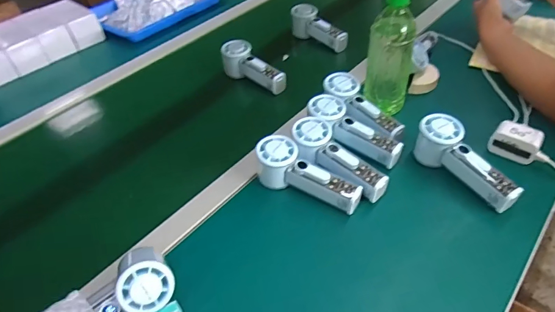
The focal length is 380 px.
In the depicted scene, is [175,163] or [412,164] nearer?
[412,164]

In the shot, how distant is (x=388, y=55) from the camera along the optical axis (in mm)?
573

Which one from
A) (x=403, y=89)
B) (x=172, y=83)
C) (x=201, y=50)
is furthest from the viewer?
(x=201, y=50)

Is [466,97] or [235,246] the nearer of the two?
[235,246]

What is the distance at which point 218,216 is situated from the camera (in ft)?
1.77

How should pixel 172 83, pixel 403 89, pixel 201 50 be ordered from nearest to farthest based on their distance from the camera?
pixel 403 89 < pixel 172 83 < pixel 201 50

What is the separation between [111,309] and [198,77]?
51.0cm

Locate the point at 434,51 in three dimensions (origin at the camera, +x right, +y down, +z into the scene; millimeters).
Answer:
(315, -210, 772)

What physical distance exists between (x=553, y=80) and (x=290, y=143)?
17.24 inches

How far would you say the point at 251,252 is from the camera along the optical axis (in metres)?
0.54

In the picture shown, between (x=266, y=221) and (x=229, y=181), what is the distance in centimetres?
8.0

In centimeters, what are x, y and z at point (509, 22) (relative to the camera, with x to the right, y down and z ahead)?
(42.7, -24.5, 70.8)

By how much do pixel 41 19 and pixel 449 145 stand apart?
0.91m

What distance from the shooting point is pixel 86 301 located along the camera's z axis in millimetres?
398

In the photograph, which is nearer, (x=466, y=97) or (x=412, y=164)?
(x=412, y=164)

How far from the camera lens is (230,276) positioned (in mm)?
518

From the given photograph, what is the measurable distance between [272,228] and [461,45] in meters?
0.56

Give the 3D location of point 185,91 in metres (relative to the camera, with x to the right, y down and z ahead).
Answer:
(-0.185, -0.128, 0.769)

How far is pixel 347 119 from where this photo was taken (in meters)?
0.57

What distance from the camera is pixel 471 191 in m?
0.52

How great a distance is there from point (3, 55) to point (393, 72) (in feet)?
2.60

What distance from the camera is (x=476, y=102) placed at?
65.2 centimetres

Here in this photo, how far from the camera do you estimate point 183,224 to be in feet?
1.71
